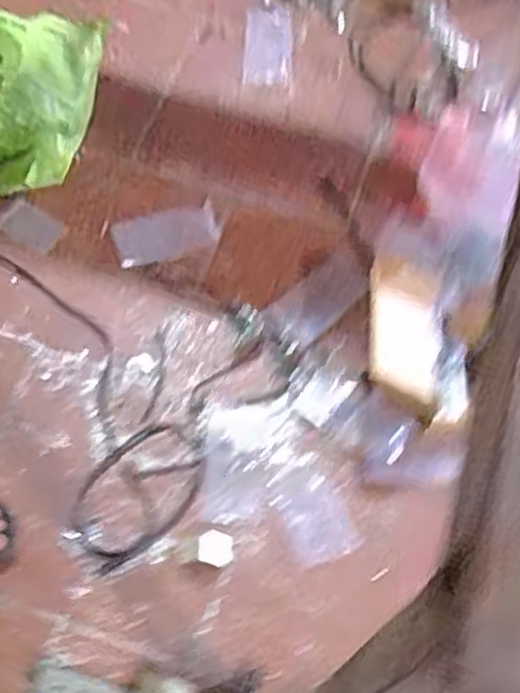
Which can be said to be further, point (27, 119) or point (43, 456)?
point (27, 119)

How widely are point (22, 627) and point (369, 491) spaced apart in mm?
526

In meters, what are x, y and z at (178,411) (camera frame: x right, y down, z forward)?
(-0.127, 0.105, 1.191)

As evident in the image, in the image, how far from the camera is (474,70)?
1.614 m

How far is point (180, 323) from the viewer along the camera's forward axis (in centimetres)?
129.4

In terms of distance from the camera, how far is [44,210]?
4.540 ft

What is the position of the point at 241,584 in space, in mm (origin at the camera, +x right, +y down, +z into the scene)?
(-26, 334, 1044)

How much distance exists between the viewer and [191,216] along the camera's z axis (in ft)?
4.483

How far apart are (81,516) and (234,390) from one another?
306 millimetres

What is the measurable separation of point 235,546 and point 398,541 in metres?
0.229

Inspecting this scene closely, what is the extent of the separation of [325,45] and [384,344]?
0.658 m

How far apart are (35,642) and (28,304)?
0.548m

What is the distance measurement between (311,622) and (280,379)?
0.390 meters

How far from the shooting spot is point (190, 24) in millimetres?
1667

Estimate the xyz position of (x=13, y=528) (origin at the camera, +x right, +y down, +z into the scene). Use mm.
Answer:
(-354, 261, 1068)

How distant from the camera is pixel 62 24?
1.432 metres

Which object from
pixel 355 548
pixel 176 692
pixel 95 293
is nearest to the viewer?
pixel 176 692

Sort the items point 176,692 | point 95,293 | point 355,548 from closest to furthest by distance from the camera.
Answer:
point 176,692, point 355,548, point 95,293

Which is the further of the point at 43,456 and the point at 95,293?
the point at 95,293

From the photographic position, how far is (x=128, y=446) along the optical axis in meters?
1.160

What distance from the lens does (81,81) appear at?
1.433m

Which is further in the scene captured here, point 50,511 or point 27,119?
point 27,119

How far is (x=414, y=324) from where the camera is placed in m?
1.253
